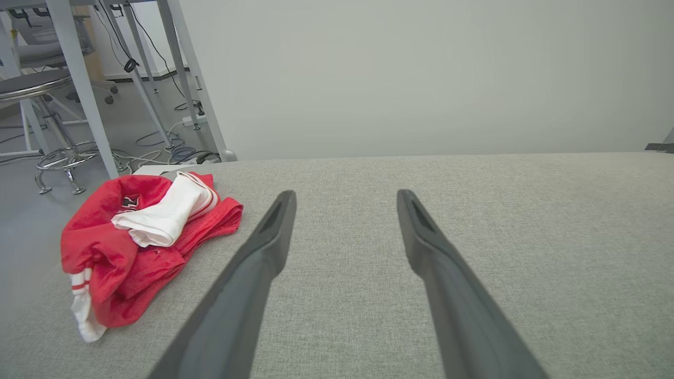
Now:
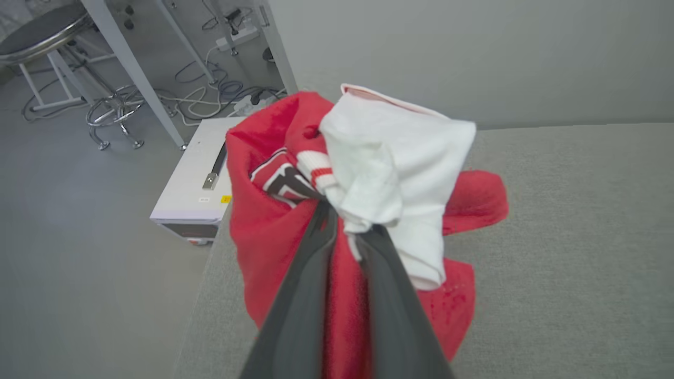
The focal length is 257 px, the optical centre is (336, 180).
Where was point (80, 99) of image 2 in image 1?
[38, 151]
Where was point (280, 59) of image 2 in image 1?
[208, 115]
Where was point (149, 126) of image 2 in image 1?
[96, 177]
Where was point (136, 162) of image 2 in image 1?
[71, 206]
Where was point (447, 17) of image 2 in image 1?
[318, 92]
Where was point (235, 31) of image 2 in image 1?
[202, 113]
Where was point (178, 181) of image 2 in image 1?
hidden
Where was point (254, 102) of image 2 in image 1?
[198, 162]
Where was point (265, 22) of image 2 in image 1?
[197, 88]
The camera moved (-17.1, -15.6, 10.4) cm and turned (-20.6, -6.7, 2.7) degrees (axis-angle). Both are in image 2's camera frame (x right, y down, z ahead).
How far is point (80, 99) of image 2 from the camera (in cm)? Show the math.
Match in image 1: (38, 151)
Lens distortion: too large to triangulate
Estimated depth ≈ 131.8 cm
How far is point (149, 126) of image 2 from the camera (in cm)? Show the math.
Match in image 1: (96, 177)
Lens distortion: too large to triangulate
Estimated depth ≈ 110.0 cm
